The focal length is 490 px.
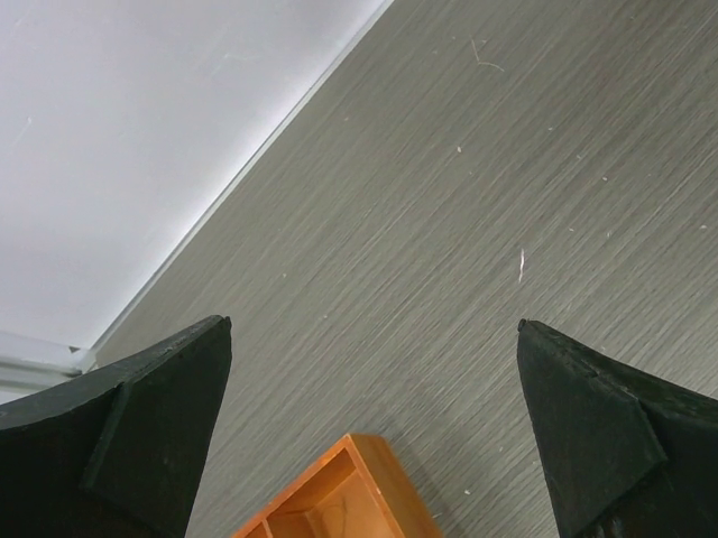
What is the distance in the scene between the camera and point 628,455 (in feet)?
0.267

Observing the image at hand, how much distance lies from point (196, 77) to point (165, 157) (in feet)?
0.311

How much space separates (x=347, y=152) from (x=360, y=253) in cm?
11.6

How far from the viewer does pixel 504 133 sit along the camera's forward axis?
0.389m

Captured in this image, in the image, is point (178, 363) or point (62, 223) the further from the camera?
point (62, 223)

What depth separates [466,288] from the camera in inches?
14.30

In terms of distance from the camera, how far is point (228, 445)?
1.458 ft

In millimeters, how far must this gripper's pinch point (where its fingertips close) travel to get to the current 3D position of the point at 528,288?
219

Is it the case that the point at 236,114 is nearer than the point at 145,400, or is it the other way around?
the point at 145,400

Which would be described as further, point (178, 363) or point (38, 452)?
point (178, 363)

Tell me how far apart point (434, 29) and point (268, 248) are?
0.274 metres

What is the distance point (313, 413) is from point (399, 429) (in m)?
0.083

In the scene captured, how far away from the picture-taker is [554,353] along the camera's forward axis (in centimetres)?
11.6

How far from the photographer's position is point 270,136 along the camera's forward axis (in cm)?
57.0

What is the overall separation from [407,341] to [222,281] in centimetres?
24.3

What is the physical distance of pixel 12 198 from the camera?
1.634ft

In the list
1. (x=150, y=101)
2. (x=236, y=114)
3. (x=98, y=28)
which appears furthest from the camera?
(x=236, y=114)

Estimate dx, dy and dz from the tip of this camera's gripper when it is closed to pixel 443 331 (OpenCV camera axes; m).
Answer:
(0.059, 0.028, 0.213)

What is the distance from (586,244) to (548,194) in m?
0.050

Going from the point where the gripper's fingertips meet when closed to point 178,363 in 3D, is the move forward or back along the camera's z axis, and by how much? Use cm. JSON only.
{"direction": "back", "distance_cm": 3.6}

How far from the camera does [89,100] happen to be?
1.561 ft

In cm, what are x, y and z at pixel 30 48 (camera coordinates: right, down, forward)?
(-28.4, -19.1, 43.0)

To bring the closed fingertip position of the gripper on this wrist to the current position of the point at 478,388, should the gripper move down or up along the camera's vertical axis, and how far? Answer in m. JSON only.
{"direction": "down", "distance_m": 0.064}

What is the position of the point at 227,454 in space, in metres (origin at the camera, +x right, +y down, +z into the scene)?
(-0.119, 0.168, 0.442)

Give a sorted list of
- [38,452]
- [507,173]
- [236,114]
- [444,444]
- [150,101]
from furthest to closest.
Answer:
[236,114] > [150,101] > [507,173] > [444,444] > [38,452]

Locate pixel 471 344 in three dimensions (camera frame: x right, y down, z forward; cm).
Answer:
(8.2, 5.5, 34.6)

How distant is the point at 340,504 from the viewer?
0.357 m
